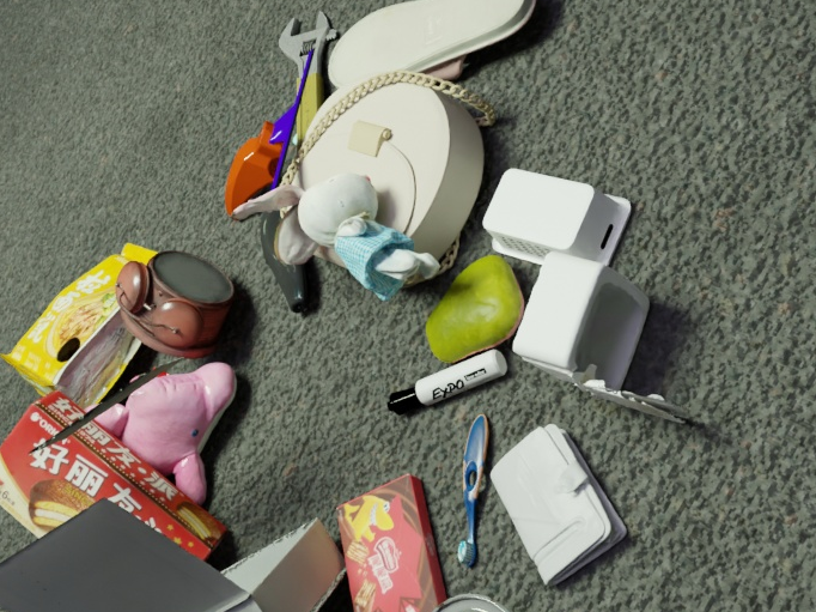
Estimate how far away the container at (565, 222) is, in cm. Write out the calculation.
Opposite edges: (488, 204), (621, 238)
Actual size across the line of sight ≈ 12.7 cm
Apparent size = sqrt((621 - 488)^2 + (238 - 204)^2) = 137 px
Focal length ≈ 1100 px
Distance = focal length * actual size / apparent size = 1100 * 12.7 / 137 = 102.0 cm
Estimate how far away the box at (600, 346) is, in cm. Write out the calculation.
Opposite edges: (513, 349), (689, 415)
Actual size across the line of sight ≈ 15.3 cm
Apparent size = sqrt((689 - 513)^2 + (415 - 349)^2) = 188 px
Distance = focal length * actual size / apparent size = 1100 * 15.3 / 188 = 89.5 cm
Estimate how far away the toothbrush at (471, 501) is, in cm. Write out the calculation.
Opposite edges: (480, 415), (463, 566)
Actual size across the line of sight ≈ 13.5 cm
Apparent size = sqrt((480 - 463)^2 + (566 - 415)^2) = 152 px
Distance = focal length * actual size / apparent size = 1100 * 13.5 / 152 = 97.7 cm
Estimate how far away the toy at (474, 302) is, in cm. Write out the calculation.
Opposite edges: (425, 334), (520, 287)
Actual size across the line of sight ≈ 10.0 cm
Apparent size = sqrt((520 - 425)^2 + (334 - 287)^2) = 106 px
Distance = focal length * actual size / apparent size = 1100 * 10.0 / 106 = 103.8 cm
